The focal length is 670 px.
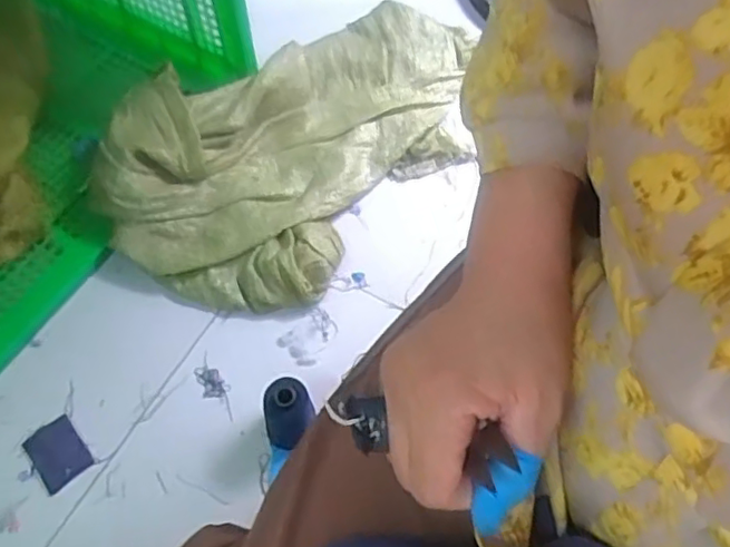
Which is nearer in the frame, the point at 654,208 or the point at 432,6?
the point at 654,208

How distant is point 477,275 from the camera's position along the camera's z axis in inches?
12.96

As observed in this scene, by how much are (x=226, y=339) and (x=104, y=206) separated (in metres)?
0.241

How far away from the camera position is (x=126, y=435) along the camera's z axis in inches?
32.84

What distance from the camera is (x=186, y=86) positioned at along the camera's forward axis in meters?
1.129

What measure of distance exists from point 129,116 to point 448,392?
0.768m

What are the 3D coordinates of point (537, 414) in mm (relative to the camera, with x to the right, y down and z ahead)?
(73, 60, 283)

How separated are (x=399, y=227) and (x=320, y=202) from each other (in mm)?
127

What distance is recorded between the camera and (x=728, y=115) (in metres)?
0.195

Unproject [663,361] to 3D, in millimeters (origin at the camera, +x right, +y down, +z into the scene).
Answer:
(100, 30, 223)

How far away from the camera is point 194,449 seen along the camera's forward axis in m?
0.827

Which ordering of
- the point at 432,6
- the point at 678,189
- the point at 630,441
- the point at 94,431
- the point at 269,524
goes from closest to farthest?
the point at 678,189 → the point at 630,441 → the point at 269,524 → the point at 94,431 → the point at 432,6

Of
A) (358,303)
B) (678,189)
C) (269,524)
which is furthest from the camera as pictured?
(358,303)

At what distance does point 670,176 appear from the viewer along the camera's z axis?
207mm

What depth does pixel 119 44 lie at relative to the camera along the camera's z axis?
1101 mm

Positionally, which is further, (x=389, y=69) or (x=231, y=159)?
(x=389, y=69)

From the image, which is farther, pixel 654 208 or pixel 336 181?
pixel 336 181

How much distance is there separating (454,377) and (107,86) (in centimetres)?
100.3

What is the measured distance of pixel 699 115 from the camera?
0.198 meters

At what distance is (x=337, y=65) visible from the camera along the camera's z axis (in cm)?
107.0

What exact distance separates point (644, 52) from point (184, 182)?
818 mm

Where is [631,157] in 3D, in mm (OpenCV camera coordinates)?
(84, -36, 214)

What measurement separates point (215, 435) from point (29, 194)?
1.424 ft
